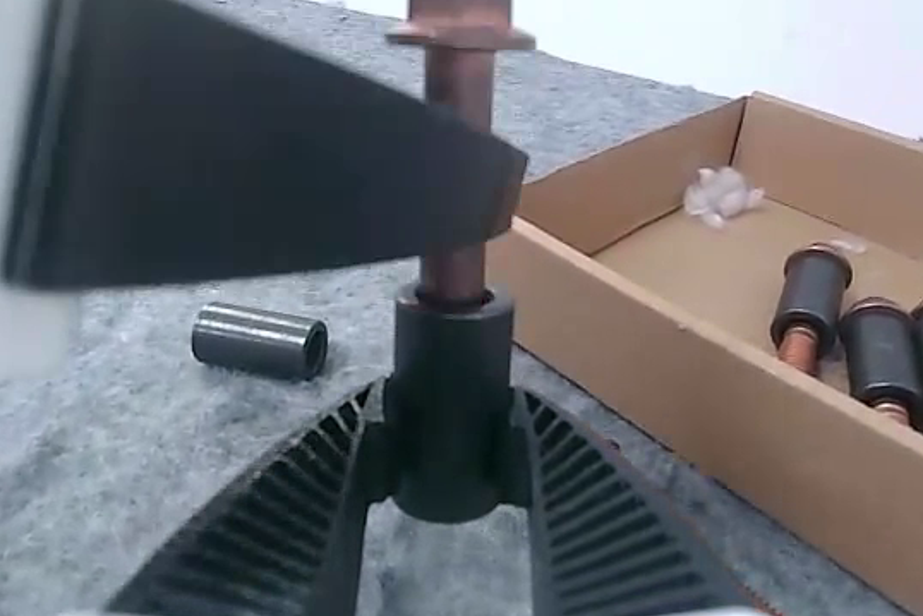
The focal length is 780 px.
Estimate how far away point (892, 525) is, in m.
0.154
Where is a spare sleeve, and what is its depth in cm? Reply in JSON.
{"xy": [259, 340], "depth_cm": 20.6}
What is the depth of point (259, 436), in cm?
19.5
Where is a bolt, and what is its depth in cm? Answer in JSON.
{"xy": [458, 11], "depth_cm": 9.5}
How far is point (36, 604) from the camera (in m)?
0.155
